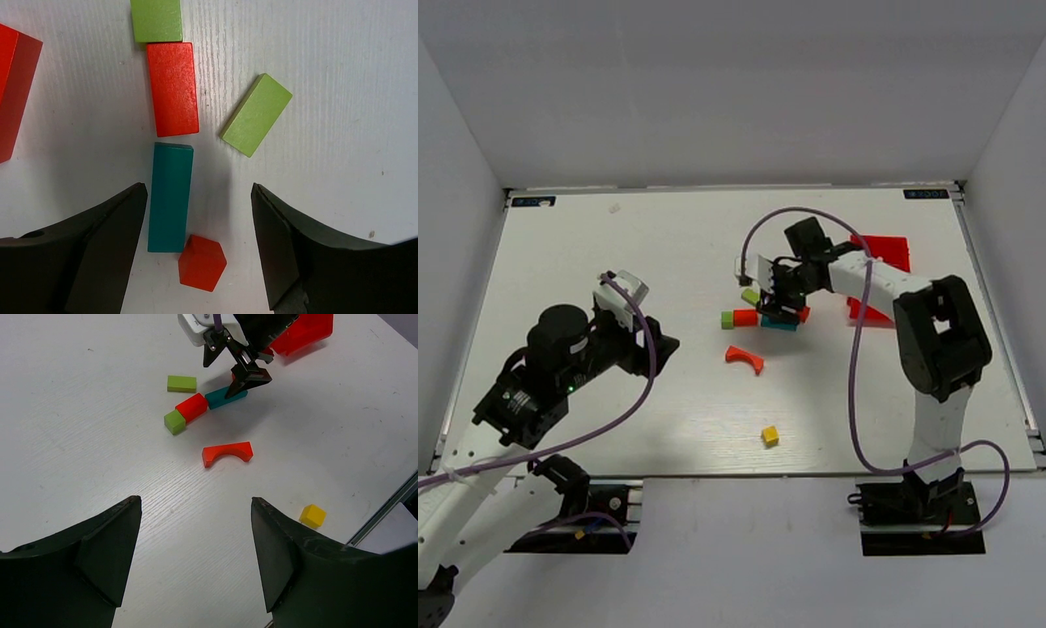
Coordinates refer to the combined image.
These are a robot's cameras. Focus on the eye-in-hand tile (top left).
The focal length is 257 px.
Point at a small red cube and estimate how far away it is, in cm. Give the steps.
Position in the image: (203, 262)
Opposite edges: (193, 287), (210, 239)
Apparent span = √((210 − 193)² + (287 − 239)²) = 51 px
Real span ≈ 3.5 cm
Distance from the camera = focal length × real span ÷ apparent span = 257 × 3.5 ÷ 51 = 17.6 cm
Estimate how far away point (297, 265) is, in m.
0.075
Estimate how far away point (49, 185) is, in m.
0.167
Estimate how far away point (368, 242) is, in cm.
7.4
